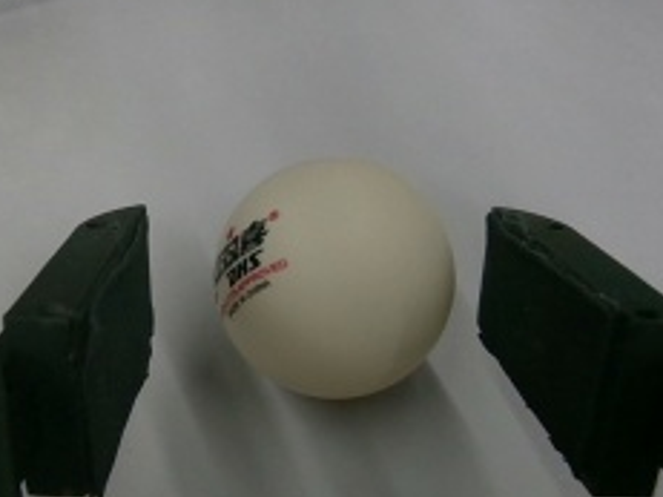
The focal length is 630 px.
What's the range from the camera to the white table tennis ball seen at column 337, row 277?
=> 0.09 metres.
Work out which of the surface at column 242, row 61 and the surface at column 124, row 363 is closer to the camera.
=> The surface at column 124, row 363.
What's the spatial distance between the surface at column 561, row 150 and the white table tennis ball seen at column 337, row 277?
=> 0.09 metres.
Depth check: which is nearer the camera, the surface at column 561, row 150 or the surface at column 47, row 340?
=> The surface at column 47, row 340.
Can you estimate how far the surface at column 271, row 438 is from the surface at column 460, row 228?
=> 0.06 metres.
What's the depth of the surface at column 121, row 326 in this frame?
=> 0.08 metres.
Would you say the surface at column 271, row 438 or the surface at column 460, row 228 is farther from the camera?
=> The surface at column 460, row 228.
